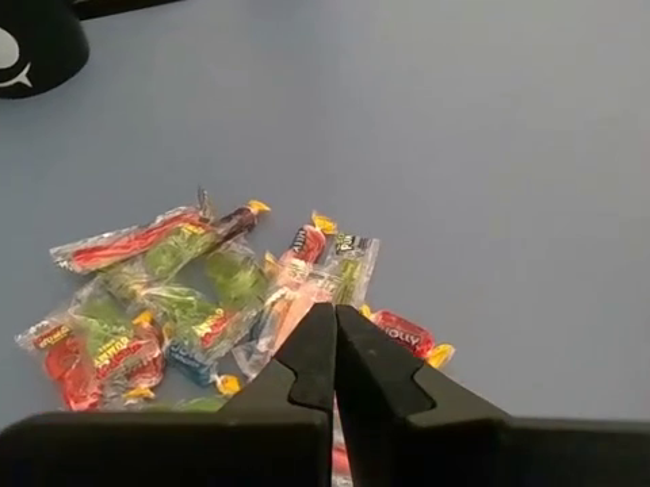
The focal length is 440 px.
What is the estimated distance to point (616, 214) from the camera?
27.9cm

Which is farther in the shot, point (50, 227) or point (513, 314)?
point (50, 227)

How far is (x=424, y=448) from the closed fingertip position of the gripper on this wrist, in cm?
5.7

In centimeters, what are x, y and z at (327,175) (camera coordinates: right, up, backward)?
(0.1, 4.8, -31.0)

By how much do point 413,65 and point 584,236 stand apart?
0.200m

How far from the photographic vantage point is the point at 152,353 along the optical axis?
0.224 m

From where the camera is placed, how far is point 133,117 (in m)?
0.362

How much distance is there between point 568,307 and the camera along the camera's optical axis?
24.4 cm

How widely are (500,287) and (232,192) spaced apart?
182 millimetres

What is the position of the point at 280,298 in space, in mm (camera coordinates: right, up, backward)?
(-25, -30, -241)

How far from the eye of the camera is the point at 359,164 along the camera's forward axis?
314 mm

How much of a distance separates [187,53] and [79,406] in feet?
1.096

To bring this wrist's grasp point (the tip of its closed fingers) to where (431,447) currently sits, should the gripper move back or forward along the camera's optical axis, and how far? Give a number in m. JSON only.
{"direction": "back", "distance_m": 0.058}

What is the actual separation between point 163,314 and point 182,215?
0.080 meters

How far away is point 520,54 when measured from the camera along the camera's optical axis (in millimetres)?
381

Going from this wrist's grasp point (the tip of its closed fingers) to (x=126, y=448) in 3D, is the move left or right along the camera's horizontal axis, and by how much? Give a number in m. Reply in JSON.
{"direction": "left", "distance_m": 0.019}

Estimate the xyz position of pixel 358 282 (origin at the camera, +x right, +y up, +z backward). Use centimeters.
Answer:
(1.9, -2.2, -25.6)

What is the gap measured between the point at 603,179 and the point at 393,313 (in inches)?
6.81

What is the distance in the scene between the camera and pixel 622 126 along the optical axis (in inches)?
12.78

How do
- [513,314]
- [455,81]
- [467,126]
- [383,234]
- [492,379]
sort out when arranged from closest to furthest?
[492,379], [513,314], [383,234], [467,126], [455,81]

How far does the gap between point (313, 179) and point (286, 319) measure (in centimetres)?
11.5

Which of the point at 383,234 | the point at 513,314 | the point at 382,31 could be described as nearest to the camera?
the point at 513,314

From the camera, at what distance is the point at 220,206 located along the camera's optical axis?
298 millimetres

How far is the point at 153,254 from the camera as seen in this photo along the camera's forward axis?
0.841ft

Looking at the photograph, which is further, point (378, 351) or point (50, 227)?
point (50, 227)

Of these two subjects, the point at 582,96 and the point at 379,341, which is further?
the point at 582,96

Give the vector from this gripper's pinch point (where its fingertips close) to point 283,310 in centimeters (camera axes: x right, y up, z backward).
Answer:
(-2.6, -1.7, -12.5)
